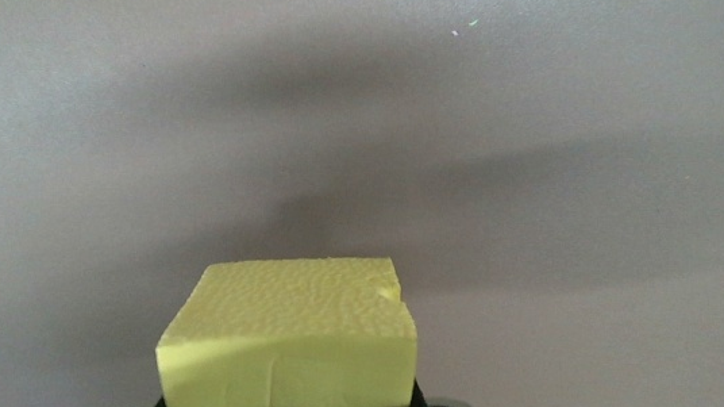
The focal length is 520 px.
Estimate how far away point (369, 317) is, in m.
0.122
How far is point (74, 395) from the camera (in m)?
0.315
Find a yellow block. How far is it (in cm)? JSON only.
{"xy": [287, 356], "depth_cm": 11.3}
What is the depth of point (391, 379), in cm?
11.6
